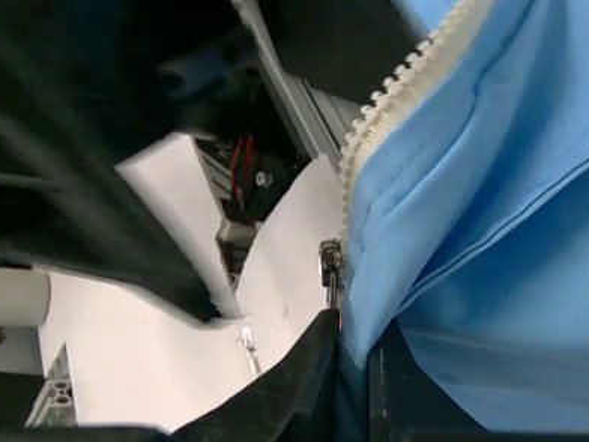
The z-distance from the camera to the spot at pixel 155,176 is 643 mm.
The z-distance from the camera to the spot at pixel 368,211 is 113 mm.
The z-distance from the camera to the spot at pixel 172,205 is 598 mm.
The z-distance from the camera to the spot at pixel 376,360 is 105 mm.
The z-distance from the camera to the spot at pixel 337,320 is 130 mm.
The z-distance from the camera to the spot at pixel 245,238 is 483 mm.
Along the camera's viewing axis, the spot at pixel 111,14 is 154 mm out.
